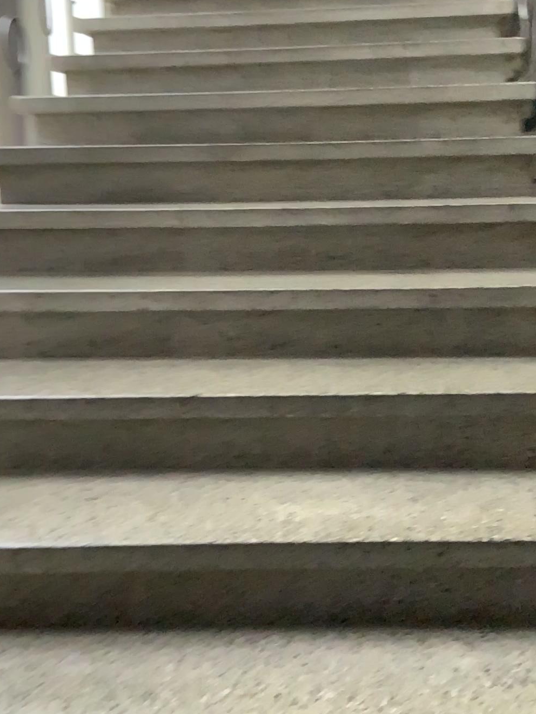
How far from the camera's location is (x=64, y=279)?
2.08 m

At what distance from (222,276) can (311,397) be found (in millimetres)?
583

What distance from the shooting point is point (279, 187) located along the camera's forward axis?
7.58ft

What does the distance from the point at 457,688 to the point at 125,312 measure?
3.51 feet

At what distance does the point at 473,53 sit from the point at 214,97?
87 centimetres

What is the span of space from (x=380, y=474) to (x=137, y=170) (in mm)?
1261

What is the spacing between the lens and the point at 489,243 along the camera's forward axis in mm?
2153

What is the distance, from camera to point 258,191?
2294 mm

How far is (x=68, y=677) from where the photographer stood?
127 centimetres

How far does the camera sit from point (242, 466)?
1.67m

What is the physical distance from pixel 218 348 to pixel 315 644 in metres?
0.77

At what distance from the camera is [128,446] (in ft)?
5.53

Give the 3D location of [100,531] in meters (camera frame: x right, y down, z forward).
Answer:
(-0.27, 0.28, 1.40)

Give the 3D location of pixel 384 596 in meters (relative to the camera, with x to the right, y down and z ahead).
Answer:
(0.19, 0.39, 1.40)

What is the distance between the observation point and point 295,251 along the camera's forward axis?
2.15 metres

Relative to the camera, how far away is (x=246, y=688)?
124cm

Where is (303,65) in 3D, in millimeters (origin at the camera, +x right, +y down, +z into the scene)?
(120, -991, 2936)

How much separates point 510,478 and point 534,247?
78cm
